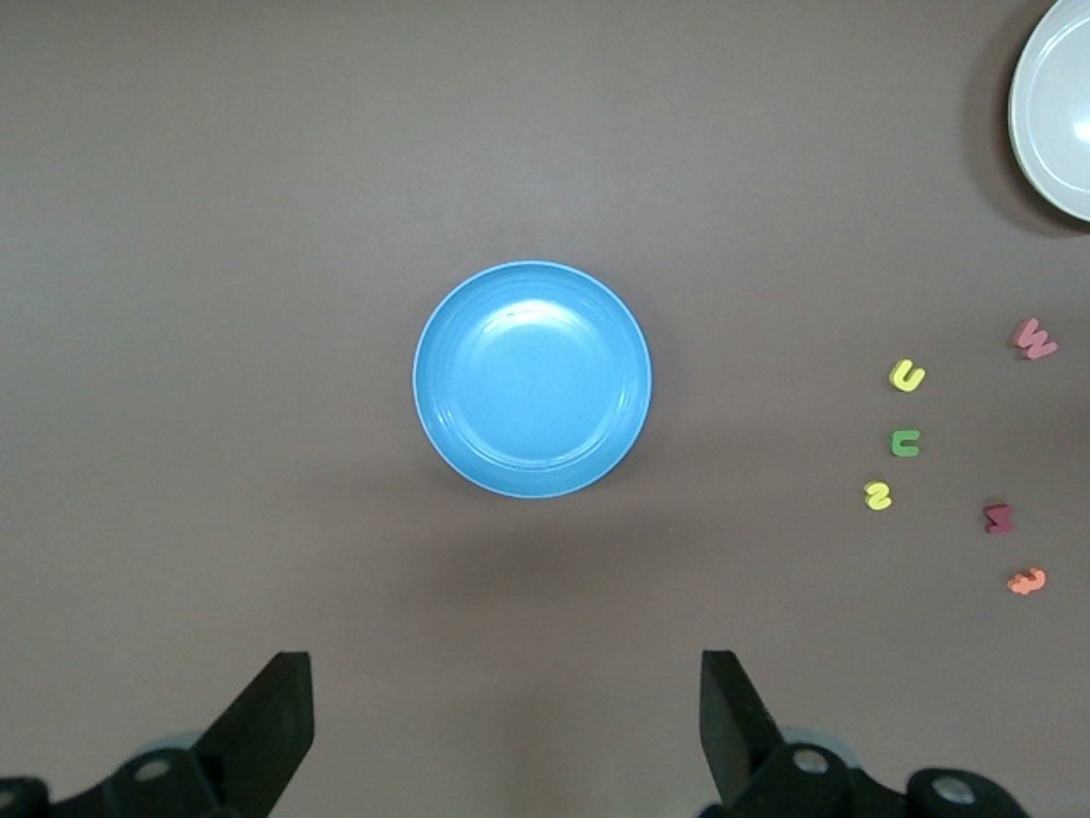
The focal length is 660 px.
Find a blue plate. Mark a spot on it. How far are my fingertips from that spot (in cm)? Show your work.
Where the fingertips would meet: pixel (508, 666), depth: about 16.4 cm
Blue plate: pixel (532, 374), depth: about 56.7 cm
Forward = object depth - fingertip depth = 56.7 - 16.4 = 40.3 cm
Right of the fingertips: about -0.5 cm
Down from the fingertips: about -9.9 cm
Total distance = sqrt(forward^2 + right^2 + down^2) = sqrt(40.3^2 + (-0.5)^2 + (-9.9)^2) = 41.5 cm
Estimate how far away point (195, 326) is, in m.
0.562
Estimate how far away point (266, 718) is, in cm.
12.6
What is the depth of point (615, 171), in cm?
54.4
